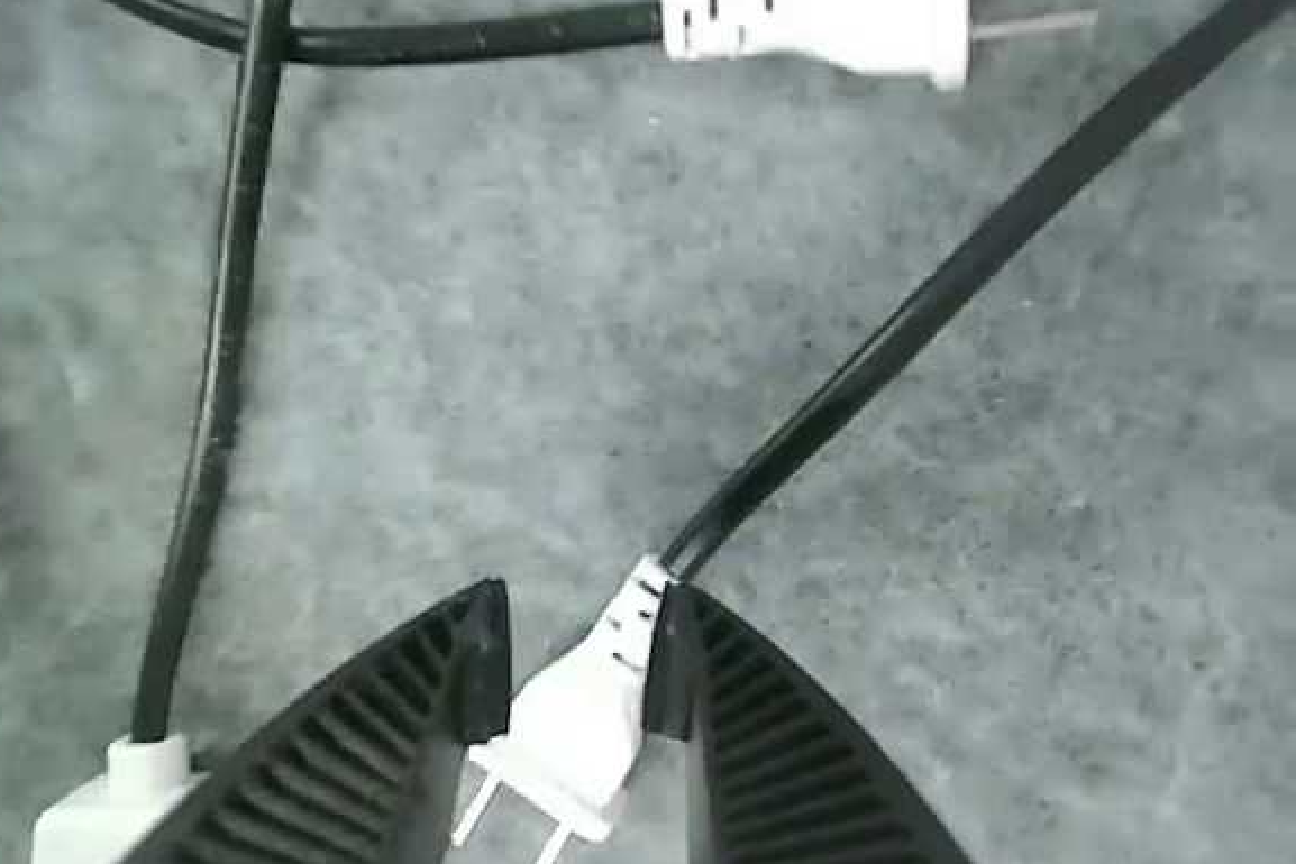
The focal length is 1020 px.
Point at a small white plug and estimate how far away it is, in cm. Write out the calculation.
Pixel: (571, 730)
Endpoints: (531, 680), (632, 765)
Size in the image = sqrt((632 - 531)^2 + (765 - 680)^2) = 132 px
Real size ≈ 2.1 cm
Distance = focal length * real size / size in the image = 1020 * 2.1 / 132 = 16.2 cm
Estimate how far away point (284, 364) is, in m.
0.17
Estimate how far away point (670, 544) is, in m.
0.16
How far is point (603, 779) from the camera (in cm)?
16.1
